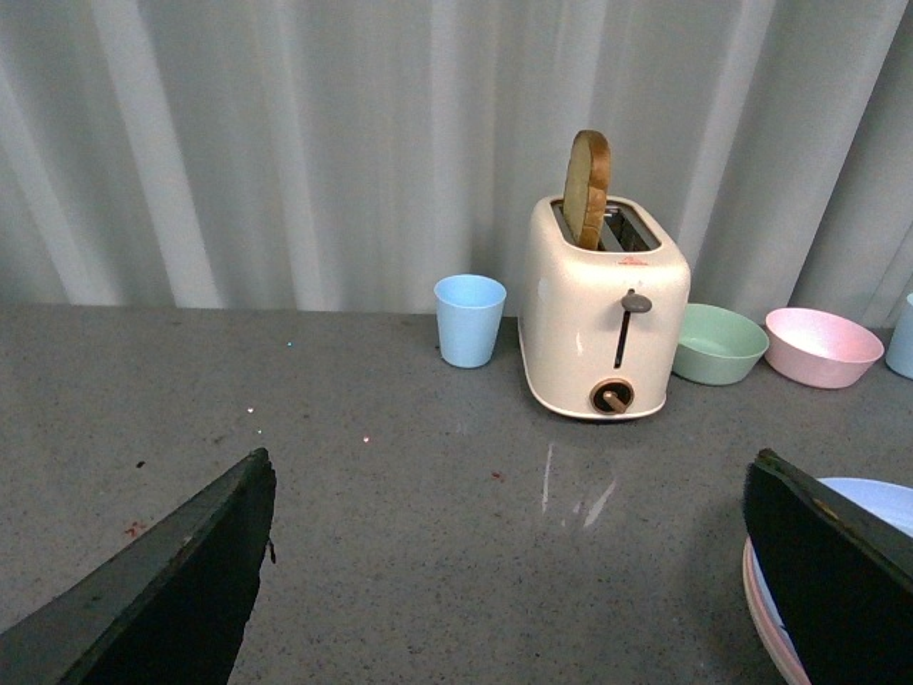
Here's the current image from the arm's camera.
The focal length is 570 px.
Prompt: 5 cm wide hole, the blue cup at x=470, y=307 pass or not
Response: No.

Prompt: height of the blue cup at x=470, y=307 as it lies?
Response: 8.3 cm.

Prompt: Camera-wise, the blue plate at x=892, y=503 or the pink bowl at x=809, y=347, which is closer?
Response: The blue plate.

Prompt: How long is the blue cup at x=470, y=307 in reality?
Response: 10.5 cm.

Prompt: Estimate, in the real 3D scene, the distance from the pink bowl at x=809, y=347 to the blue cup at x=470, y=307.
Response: 42.9 cm.

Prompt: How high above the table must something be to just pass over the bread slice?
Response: 24.3 cm.

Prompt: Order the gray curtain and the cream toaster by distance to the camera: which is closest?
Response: The cream toaster.

